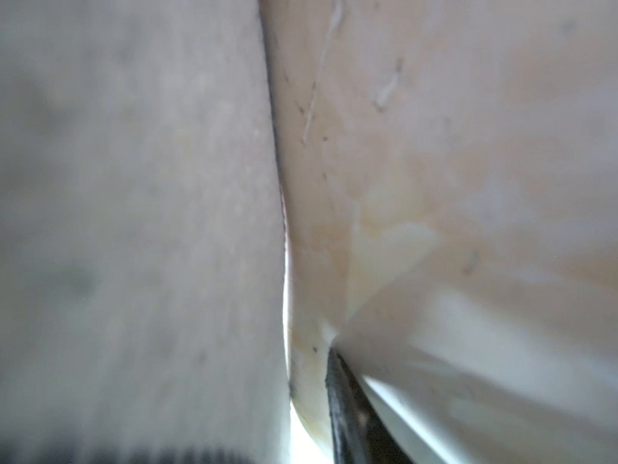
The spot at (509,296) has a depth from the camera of 1.8 inches.
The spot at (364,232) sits 2.5 inches from the camera.
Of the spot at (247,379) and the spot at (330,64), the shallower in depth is the spot at (330,64).
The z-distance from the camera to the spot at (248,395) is 3.1 inches.
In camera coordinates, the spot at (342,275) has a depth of 3.0 inches.
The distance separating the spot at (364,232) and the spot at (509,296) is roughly 1.1 inches.
